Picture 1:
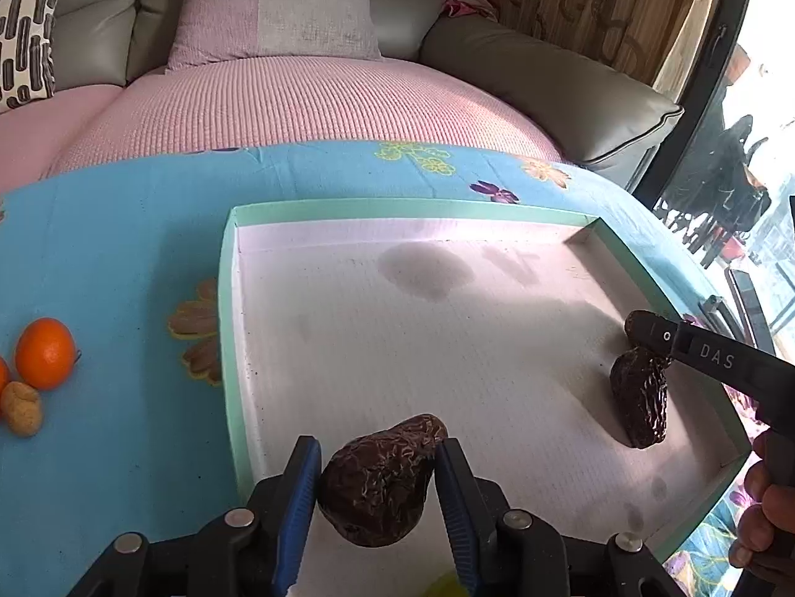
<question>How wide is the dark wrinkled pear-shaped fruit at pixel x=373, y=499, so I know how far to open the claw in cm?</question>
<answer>3.2 centimeters.</answer>
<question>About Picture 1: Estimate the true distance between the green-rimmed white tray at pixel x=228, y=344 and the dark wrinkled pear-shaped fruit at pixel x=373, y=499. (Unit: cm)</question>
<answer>8.0 centimeters.</answer>
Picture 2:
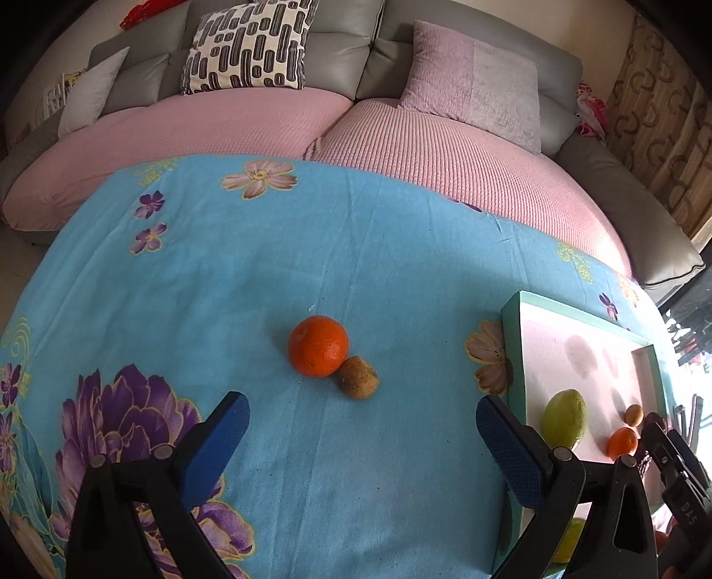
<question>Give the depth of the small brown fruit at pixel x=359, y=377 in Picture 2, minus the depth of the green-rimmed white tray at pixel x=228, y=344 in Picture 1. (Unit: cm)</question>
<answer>2.1 centimeters.</answer>
